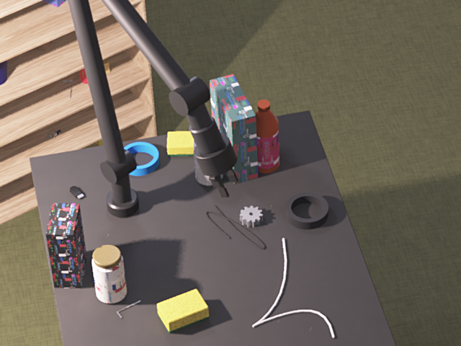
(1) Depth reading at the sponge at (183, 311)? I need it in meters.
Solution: Looks like 3.75 m.
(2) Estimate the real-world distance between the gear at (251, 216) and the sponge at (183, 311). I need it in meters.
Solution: About 0.34 m.
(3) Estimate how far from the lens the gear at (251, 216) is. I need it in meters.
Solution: 3.98 m, roughly.
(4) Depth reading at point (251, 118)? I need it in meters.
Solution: Its depth is about 3.96 m.
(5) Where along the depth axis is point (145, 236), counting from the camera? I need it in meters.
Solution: Somewhere near 3.97 m.
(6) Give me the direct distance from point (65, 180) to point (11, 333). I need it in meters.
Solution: That's roughly 0.79 m.
